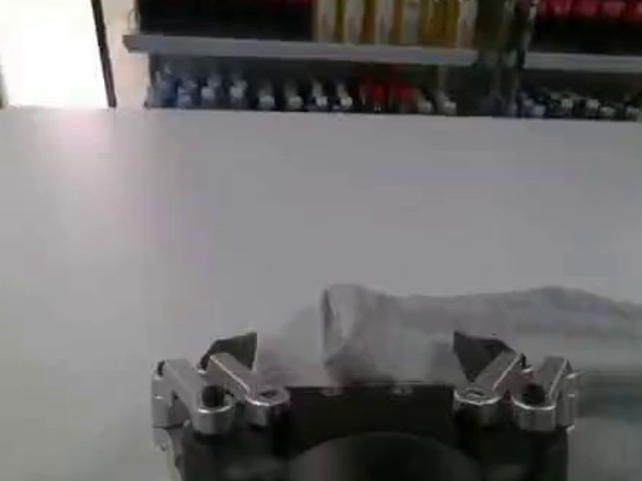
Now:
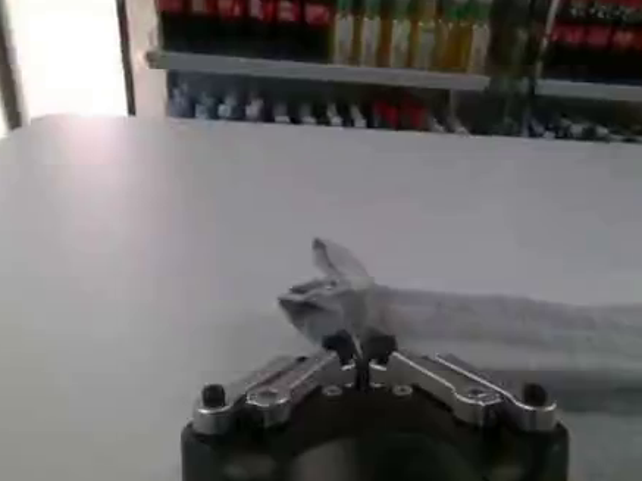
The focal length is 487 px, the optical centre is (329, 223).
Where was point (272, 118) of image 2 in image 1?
[257, 99]
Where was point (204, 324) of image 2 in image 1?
[155, 334]
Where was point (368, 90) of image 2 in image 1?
[353, 68]
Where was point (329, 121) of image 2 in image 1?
[315, 101]
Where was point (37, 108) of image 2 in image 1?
[18, 95]
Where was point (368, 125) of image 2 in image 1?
[355, 104]
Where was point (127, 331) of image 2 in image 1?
[71, 345]
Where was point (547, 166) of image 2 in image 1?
[528, 147]
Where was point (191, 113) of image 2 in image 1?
[174, 97]
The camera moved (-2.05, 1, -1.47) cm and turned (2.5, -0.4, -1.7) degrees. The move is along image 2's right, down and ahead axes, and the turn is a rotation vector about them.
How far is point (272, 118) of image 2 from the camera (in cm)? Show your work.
In image 1: (257, 99)
Lens distortion: small
With the camera's turn undone = (257, 99) rotated by (-2.5, 0.4, 1.7) degrees = (265, 120)
Disparity in x = 265 − 272 = -7 px, too small to triangulate
Depth ≈ 137.3 cm
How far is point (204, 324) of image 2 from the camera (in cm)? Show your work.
In image 1: (155, 334)
Lens distortion: small
With the camera's turn undone = (155, 334) rotated by (-2.5, 0.4, 1.7) degrees = (153, 351)
Disparity in x = 153 − 204 = -51 px
Pixels from centre = 153 − 329 = -176 px
Depth = (focal length × move right − pixels from centre × move ahead) / disparity = (487 × (-2.05) − (-176) × (-1.47)) / (-51) = (-998.35 − 258.72) / (-51) = -1257.07 / (-51) = 24.6 cm
